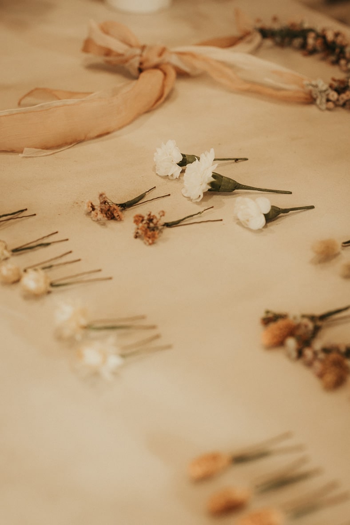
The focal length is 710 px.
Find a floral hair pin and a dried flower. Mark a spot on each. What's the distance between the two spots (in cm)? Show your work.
Floral hair pin: pixel (237, 457), depth ≈ 44.8 cm
Dried flower: pixel (211, 179), depth ≈ 61.3 cm
Difference in the image plane ≈ 19.4 cm
Depth difference = 61.3 - 44.8 = 16.5 cm
Distance = √(difference in the image plane² + depth difference²) = √(19.4² + 16.5²) = 25.5 cm
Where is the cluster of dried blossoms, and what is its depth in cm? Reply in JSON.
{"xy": [148, 226], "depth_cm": 58.0}
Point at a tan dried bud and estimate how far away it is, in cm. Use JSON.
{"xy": [208, 465], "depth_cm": 43.4}
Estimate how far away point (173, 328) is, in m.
0.51
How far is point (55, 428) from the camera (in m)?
0.46
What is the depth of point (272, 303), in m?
0.54
